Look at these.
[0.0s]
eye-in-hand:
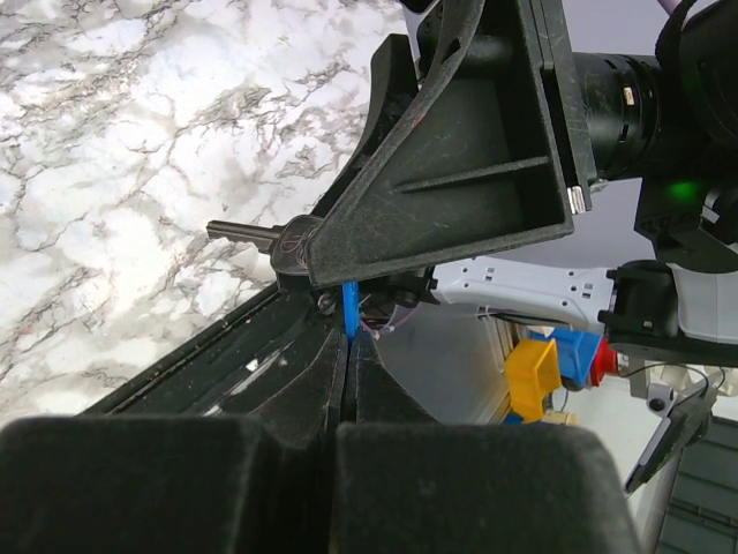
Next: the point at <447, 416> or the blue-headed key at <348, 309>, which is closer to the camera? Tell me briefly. The blue-headed key at <348, 309>, it seems.
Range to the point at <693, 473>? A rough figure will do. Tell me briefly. Somewhere near 220 cm.
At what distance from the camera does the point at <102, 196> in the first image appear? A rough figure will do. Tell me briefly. About 42 cm from the camera.
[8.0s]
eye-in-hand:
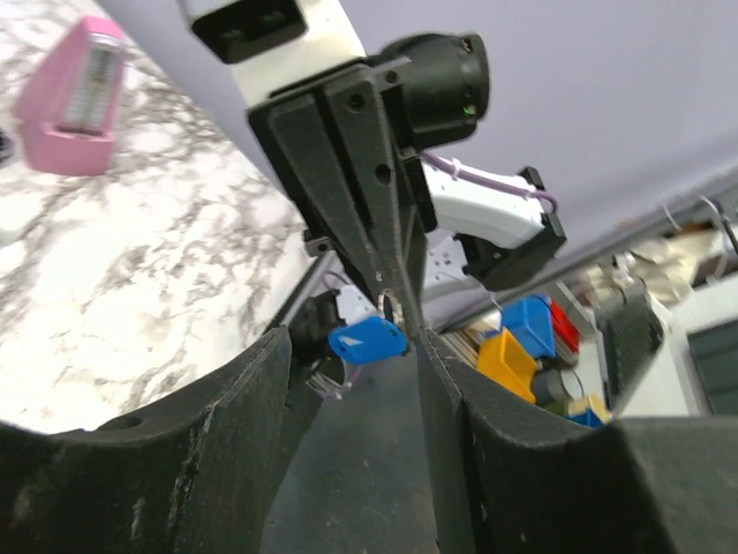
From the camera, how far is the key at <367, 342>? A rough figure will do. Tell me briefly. About 20 cm.
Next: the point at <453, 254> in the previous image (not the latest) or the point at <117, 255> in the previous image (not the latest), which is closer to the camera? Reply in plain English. The point at <453, 254> in the previous image (not the latest), I think.
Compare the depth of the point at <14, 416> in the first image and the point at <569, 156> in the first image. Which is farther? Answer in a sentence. The more distant is the point at <14, 416> in the first image.
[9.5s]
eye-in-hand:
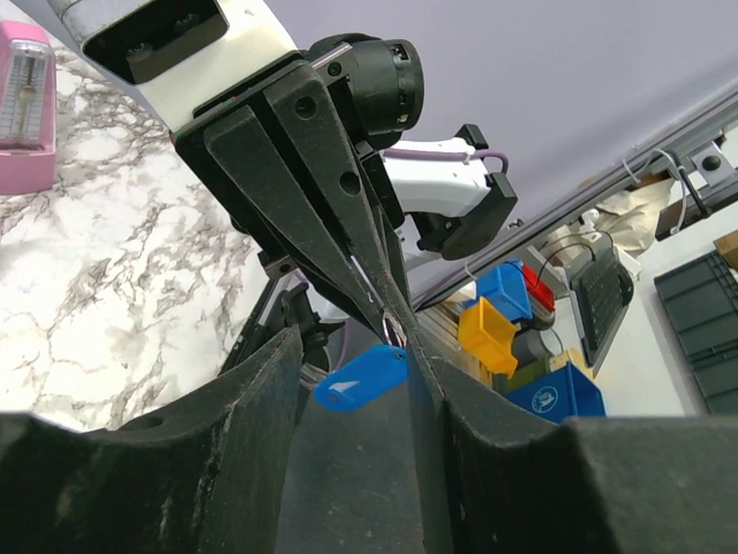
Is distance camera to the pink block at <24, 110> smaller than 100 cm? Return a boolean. True
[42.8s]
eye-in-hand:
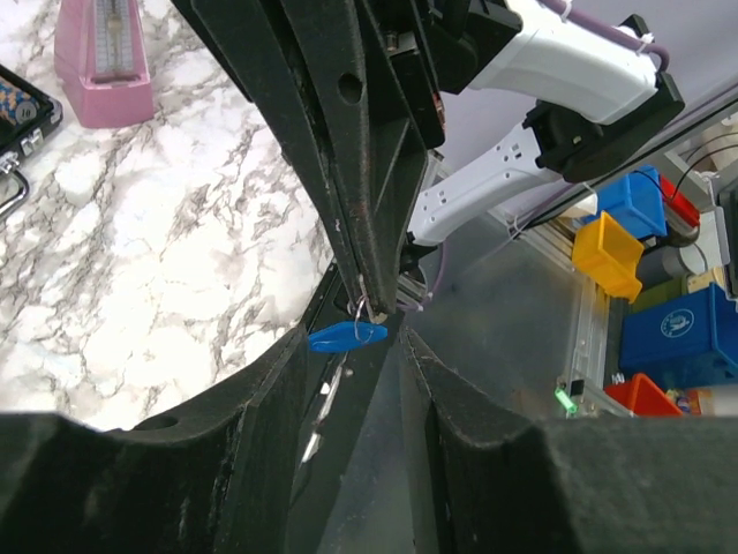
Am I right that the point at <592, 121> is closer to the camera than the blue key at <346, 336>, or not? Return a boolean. False
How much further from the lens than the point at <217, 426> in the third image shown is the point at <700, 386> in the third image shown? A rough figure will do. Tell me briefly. By about 205 cm.
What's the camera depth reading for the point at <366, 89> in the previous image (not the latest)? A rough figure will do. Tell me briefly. 26 cm or so.
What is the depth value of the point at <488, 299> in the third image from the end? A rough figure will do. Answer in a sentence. I'd say 92 cm.
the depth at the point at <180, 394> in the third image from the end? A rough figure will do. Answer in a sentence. The point at <180, 394> in the third image from the end sits about 9 cm away.
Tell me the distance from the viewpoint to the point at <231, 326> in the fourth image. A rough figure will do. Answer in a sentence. The point at <231, 326> in the fourth image sits about 59 cm away.
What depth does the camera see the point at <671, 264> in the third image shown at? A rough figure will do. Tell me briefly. Looks like 262 cm.
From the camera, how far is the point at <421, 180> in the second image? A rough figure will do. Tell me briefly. About 24 cm from the camera.
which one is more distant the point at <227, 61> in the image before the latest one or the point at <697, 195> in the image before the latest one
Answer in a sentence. The point at <697, 195> in the image before the latest one, it's more distant.
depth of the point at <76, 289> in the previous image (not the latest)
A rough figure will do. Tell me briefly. Roughly 56 cm from the viewpoint.
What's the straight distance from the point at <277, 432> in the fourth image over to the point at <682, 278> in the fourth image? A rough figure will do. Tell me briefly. roughly 286 cm
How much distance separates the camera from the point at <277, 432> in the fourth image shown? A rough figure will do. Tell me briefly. 10 cm, roughly.
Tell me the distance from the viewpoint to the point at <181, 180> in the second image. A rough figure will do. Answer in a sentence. It's roughly 73 cm from the lens.
